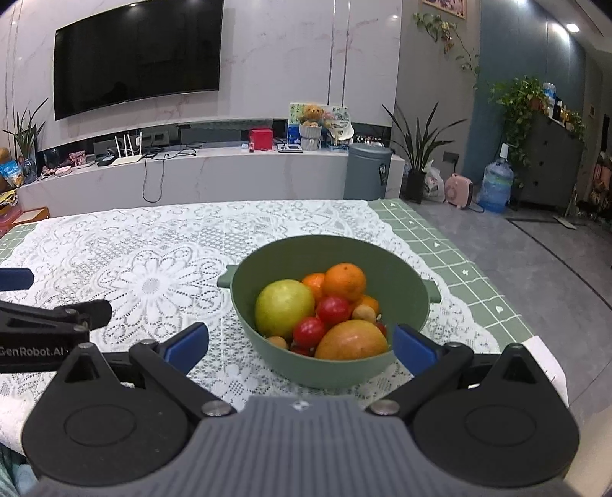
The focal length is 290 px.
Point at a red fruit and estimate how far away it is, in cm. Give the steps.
Position in the image: (309, 332)
Edge pixels: (299, 345), (319, 318)
Size in pixels = sqrt((319 - 299)^2 + (345 - 318)^2) = 34 px
Actual size: about 3.2 cm
Depth = focal length * actual size / size in pixels = 290 * 3.2 / 34 = 27.3 cm
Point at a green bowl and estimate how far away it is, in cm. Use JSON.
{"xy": [404, 297], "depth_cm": 30.7}
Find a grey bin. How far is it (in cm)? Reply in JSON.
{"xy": [368, 164], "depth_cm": 148.4}
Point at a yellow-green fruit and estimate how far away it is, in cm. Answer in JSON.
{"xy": [285, 301], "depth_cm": 28.8}
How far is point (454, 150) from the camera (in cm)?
202.7
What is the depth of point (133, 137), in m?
1.518
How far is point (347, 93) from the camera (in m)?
1.692
